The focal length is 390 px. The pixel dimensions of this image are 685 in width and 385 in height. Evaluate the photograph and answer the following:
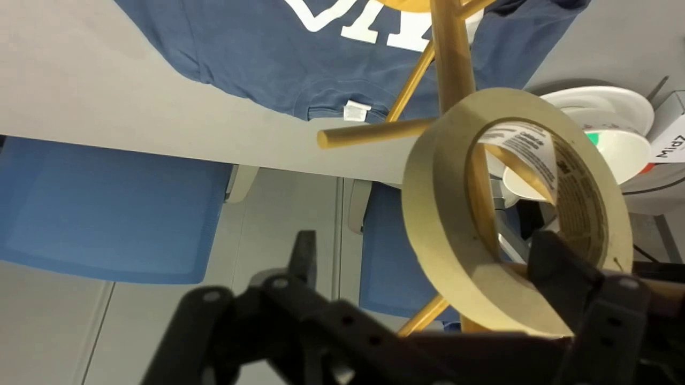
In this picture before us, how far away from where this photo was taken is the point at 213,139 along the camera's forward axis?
0.65m

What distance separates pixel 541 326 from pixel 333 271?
5.055 feet

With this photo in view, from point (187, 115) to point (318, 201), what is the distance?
1177 millimetres

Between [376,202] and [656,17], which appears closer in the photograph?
[656,17]

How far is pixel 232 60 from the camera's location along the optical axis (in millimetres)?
491

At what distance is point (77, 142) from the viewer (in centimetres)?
68.0

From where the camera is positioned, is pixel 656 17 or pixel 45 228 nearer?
pixel 656 17

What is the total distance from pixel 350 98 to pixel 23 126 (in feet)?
1.78

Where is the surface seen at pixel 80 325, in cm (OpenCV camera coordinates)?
(-95.2, 48.0, 142.2)

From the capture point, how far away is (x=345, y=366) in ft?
0.27

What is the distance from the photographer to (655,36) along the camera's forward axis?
421 mm

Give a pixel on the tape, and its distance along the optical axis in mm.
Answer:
(423, 203), 159 mm

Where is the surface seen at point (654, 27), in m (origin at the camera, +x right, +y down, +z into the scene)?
(0.326, -0.174, 0.412)

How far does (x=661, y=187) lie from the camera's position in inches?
27.31

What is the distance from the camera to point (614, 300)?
105 mm

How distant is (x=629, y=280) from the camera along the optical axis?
0.11 metres

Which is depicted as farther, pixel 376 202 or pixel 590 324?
pixel 376 202

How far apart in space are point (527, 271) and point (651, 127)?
0.51 meters
